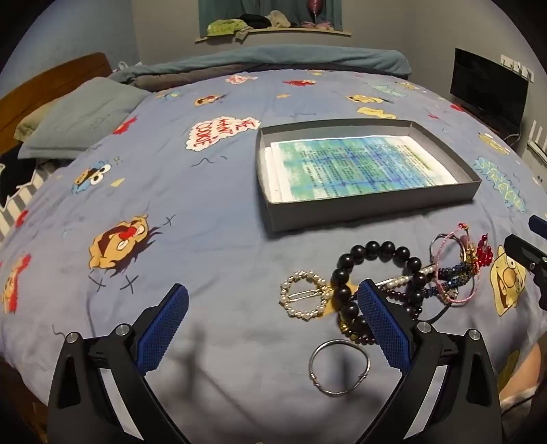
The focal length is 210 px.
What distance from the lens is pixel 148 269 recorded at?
174 millimetres

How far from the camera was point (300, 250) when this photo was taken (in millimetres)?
186

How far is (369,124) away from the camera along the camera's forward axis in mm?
307

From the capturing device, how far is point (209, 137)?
0.366 m

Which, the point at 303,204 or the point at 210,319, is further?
the point at 303,204

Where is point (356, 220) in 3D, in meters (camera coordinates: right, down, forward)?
(0.083, -0.005, 0.200)

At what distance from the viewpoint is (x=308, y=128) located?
31.0 centimetres

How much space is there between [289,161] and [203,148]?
0.159m

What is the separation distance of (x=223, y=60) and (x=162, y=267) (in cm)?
113.3

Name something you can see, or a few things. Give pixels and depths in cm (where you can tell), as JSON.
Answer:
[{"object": "black bead bracelet", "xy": [373, 253]}, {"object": "grey pillow", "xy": [79, 116]}, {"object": "plain silver bangle", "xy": [340, 367]}, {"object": "round pearl hair clip", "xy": [303, 299], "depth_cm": 15.9}]

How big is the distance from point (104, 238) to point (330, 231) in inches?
10.87

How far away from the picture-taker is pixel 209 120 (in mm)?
431

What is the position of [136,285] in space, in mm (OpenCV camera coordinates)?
(-129, 56, 163)

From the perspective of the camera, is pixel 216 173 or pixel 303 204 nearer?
pixel 303 204

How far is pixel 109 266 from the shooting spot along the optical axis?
181 millimetres

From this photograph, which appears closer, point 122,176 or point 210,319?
point 210,319

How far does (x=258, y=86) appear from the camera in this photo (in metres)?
0.636

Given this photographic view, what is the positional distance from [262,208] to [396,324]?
185mm
